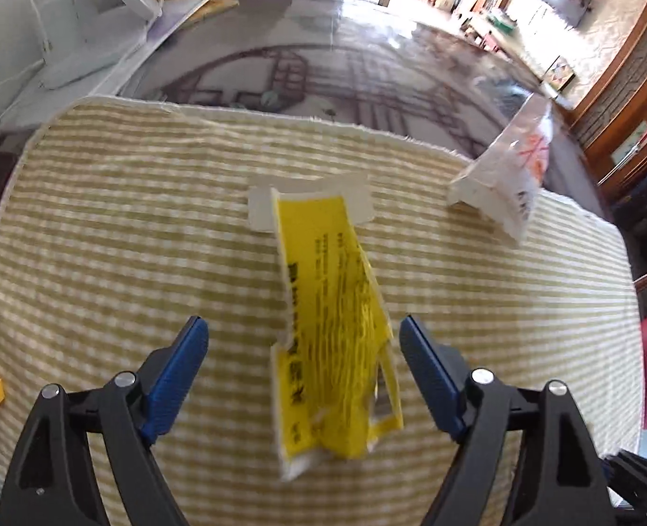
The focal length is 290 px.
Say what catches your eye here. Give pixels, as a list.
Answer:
- white lamp (71, 26)
- crushed yellow carton (336, 323)

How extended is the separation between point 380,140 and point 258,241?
0.126 meters

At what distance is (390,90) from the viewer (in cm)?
24.7

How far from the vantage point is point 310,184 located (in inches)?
7.08

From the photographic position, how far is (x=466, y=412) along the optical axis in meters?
0.066

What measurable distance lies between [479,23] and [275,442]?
3985 millimetres

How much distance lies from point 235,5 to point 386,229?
1.309ft

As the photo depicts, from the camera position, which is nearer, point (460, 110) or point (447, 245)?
point (447, 245)

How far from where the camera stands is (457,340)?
0.161 meters

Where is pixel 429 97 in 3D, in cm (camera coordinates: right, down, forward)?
(11.6, -17.2, 25.9)

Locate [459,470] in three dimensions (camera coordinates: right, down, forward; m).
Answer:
(0.030, 0.044, 0.045)

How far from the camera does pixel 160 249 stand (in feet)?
0.475

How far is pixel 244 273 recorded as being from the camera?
0.495 feet

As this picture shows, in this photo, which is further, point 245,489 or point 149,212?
point 149,212

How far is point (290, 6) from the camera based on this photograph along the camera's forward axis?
0.305m

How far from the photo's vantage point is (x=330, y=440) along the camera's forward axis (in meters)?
0.106

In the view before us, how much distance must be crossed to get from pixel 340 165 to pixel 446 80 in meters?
0.234

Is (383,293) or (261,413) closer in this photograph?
(261,413)
